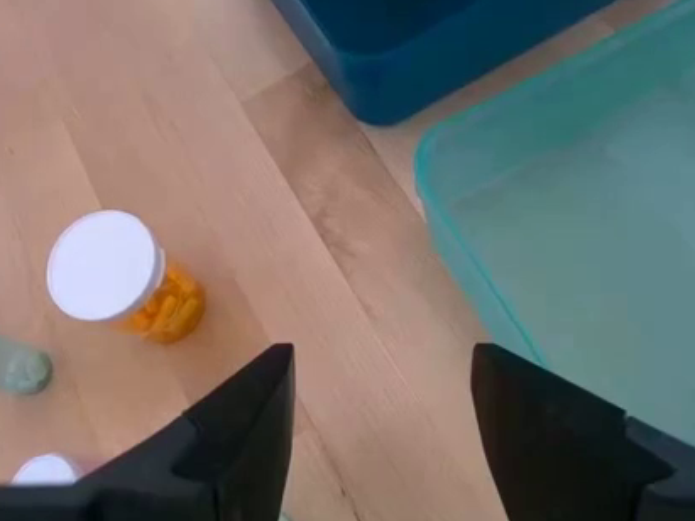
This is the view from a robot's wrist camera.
1. Figure out the three-component gripper-frame offset to the teal tray @ column 646, row 190. [centimeters] Reply in plain English.
Using the gripper's own axes, the move from the fingertips to the teal tray @ column 646, row 190 is 13.6 cm right, 0.5 cm up and 15.3 cm forward.
2. Would a 20 cm advance of the TCP along its approach vector fall short of the white cap @ column 105, row 263? Write 1 for yes and 0 for no.
0
3. Where does the white cap @ column 105, row 263 sit laterally compared with the fingertips? [centimeters] Reply in plain English.
The arm's lateral step to align the jaws with the white cap @ column 105, row 263 is 9.3 cm left.
